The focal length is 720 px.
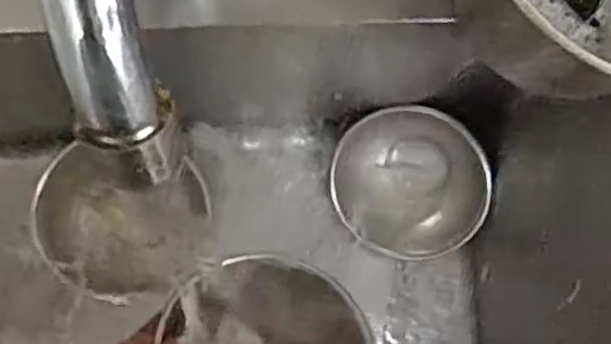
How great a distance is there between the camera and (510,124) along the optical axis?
25.58 inches

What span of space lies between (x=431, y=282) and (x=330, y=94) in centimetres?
22.3

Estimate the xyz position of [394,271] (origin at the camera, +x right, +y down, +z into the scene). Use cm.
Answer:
(9.4, 10.4, 74.4)

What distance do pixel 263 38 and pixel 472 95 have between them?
0.644 ft

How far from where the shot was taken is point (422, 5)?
0.641 meters

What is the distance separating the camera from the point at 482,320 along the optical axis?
0.742 m

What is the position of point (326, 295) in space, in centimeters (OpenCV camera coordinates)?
(1.7, 9.6, 55.7)

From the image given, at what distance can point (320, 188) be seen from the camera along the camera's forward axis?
752 millimetres

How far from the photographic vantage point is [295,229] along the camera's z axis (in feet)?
2.488

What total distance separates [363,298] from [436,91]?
23.0 centimetres

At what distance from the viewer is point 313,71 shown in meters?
0.692

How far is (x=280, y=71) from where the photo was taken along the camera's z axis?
0.695 metres

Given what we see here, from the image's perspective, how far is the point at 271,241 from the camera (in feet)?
2.491

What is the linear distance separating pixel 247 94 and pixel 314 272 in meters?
0.219

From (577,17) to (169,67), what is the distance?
41.1 centimetres

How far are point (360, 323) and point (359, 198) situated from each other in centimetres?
21.9

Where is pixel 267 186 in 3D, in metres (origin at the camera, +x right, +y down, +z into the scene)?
(-0.038, 0.016, 0.759)

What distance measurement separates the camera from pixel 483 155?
2.185 feet
